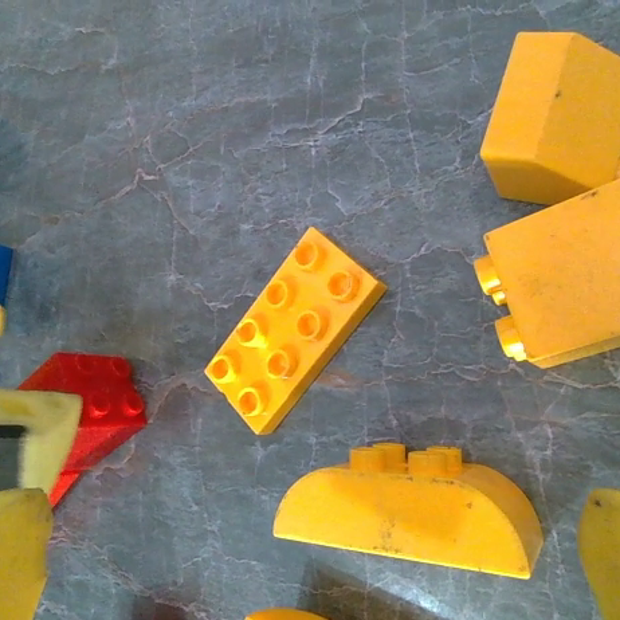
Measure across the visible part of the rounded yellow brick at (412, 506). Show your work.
Real size ≈ 2.5 cm
Opposite edges: (404, 560), (421, 450)
Size in pixels = √((421 - 404)² + (560 - 450)²) = 111 px
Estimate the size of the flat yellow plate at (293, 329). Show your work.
Real size ≈ 6.3 cm
Opposite edges: (231, 404), (349, 257)
Size in pixels = √((349 - 231)² + (404 - 257)²) = 189 px
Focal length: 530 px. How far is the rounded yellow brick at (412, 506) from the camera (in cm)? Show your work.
Depth = focal length · real size / size in pixels = 530 · 2.5 / 111 = 11.9 cm
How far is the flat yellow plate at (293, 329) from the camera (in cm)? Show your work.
Depth = focal length · real size / size in pixels = 530 · 6.3 / 189 = 17.7 cm
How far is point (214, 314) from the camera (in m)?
0.198
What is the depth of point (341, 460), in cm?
16.5
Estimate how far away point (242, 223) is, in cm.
19.7
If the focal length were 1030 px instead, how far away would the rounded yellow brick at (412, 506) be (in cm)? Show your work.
Depth = focal length · real size / size in pixels = 1030 · 2.5 / 111 = 23.2 cm
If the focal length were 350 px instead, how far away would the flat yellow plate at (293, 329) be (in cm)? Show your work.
Depth = focal length · real size / size in pixels = 350 · 6.3 / 189 = 11.7 cm
